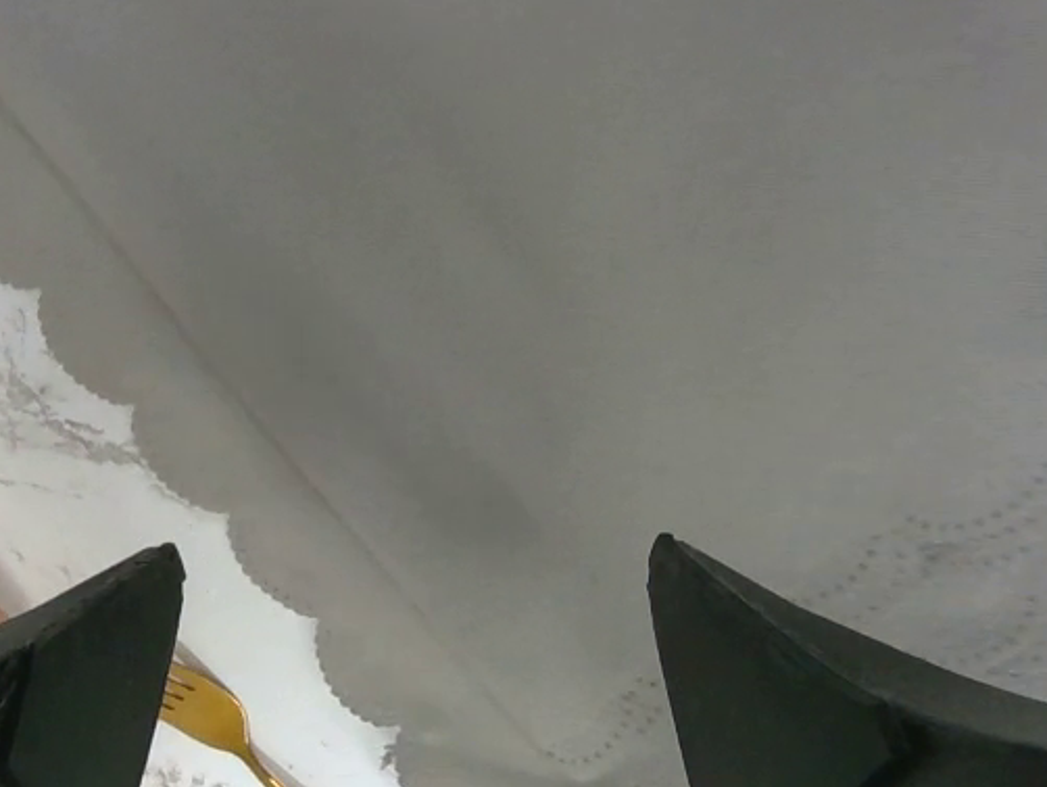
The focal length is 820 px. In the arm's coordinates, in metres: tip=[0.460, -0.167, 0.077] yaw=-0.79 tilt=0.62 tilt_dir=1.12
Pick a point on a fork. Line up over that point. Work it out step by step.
Fork: at (203, 708)
Where the gripper would land: (464, 474)
Error right in the image ≈ -0.080 m
Error up in the image ≈ -0.081 m
Image right, in the arm's axes = (cos(yaw), sin(yaw)) = (cos(-0.79), sin(-0.79)) = (0.704, -0.710)
Image up, in the arm's axes = (-sin(yaw), cos(yaw)) = (0.710, 0.704)
Move = error right × image right + error up × image up = -0.080 × (0.704, -0.710) + (-0.081) × (0.710, 0.704) = (-0.114, 0.000) m
Goal = tip + move = (0.460, -0.167) + (-0.114, 0.000) = (0.346, -0.167) m
Distance to move = √((-0.114)² + 0.000²) = 0.114 m
Lined up already (within 0.02 m)? 0.114 ≥ 0.02, so no
